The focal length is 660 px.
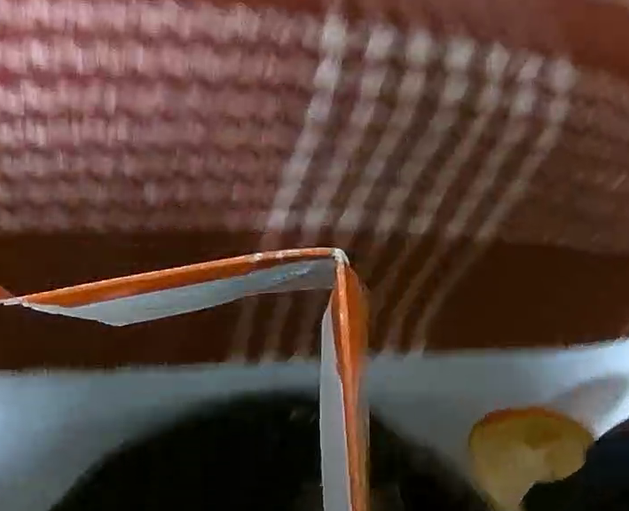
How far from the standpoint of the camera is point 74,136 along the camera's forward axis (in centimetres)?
17.2

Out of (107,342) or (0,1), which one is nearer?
(0,1)

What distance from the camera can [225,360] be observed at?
0.261 meters

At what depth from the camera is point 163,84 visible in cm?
17.0

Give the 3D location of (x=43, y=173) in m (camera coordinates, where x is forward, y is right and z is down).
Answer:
(0.178, -0.077, -0.025)

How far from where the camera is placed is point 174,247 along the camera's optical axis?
213 mm

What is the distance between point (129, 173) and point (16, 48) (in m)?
0.051

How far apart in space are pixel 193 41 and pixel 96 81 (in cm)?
2.7

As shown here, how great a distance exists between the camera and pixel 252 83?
0.177 m

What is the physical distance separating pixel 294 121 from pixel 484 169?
0.069 metres

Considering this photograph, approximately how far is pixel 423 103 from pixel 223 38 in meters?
0.063

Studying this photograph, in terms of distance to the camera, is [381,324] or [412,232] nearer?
[412,232]

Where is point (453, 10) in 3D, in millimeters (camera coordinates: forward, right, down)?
(199, 43, -79)

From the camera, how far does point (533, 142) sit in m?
0.212

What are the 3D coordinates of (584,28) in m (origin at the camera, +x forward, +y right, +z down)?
(0.228, 0.100, -0.089)

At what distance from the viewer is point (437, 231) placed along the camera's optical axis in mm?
237

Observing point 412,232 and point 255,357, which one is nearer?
point 412,232

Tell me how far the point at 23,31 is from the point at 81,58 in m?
0.017

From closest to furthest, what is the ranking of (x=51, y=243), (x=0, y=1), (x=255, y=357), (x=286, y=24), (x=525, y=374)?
(x=0, y=1)
(x=286, y=24)
(x=51, y=243)
(x=255, y=357)
(x=525, y=374)

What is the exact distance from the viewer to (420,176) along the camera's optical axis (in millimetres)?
214

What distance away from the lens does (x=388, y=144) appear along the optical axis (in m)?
0.202

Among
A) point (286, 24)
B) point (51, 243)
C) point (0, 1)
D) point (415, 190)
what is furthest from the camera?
point (415, 190)
